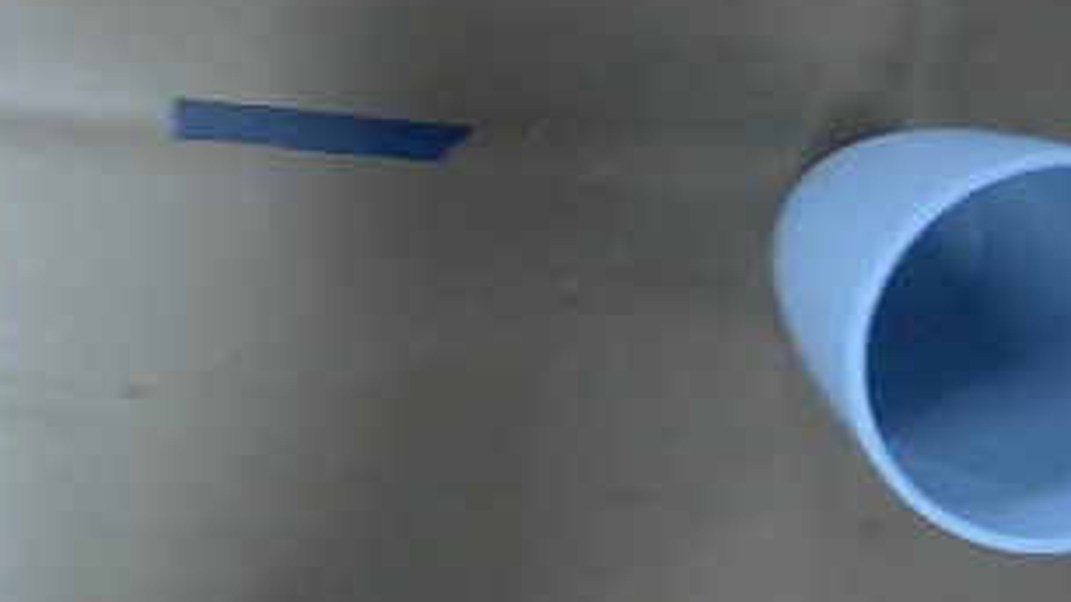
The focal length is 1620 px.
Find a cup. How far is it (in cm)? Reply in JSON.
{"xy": [1023, 316], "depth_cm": 38.2}
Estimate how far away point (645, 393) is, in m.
0.42
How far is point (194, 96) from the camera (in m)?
0.41
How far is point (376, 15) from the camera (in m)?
0.40
